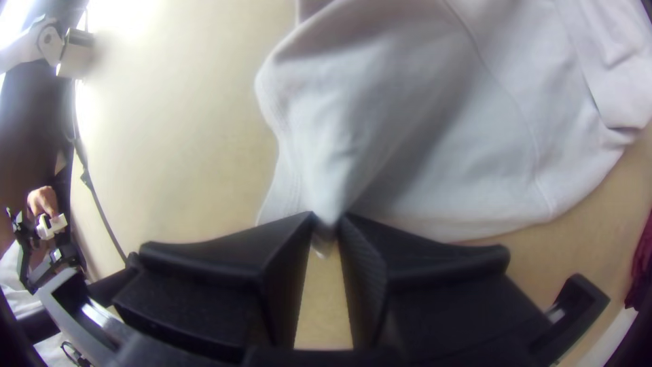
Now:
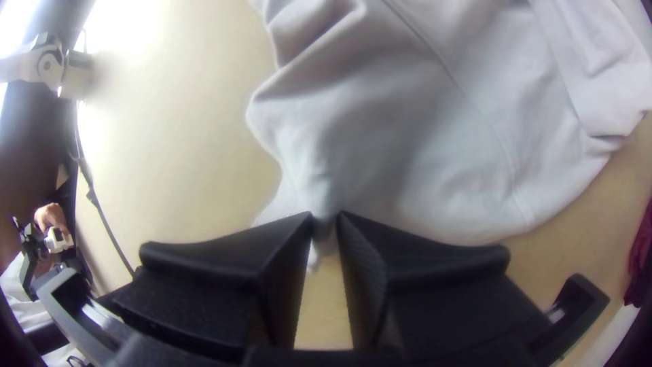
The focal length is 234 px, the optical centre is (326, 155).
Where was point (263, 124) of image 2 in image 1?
[276, 93]
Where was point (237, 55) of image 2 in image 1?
[248, 21]
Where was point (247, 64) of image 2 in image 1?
[259, 30]
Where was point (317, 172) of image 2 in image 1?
[339, 149]
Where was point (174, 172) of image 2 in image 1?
[172, 149]
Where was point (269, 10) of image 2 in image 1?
out of view
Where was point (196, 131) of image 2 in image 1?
[198, 103]
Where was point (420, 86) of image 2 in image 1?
[449, 58]
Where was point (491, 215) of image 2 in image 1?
[517, 201]
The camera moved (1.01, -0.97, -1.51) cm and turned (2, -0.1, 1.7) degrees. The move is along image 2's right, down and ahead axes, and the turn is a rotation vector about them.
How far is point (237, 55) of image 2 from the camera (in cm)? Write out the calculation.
Match in image 1: (248, 21)
Lens distortion: too large to triangulate
Estimated depth ≈ 14.3 cm
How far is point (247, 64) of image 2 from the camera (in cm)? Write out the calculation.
Match in image 1: (259, 30)
Lens distortion: too large to triangulate
Estimated depth ≈ 14.2 cm
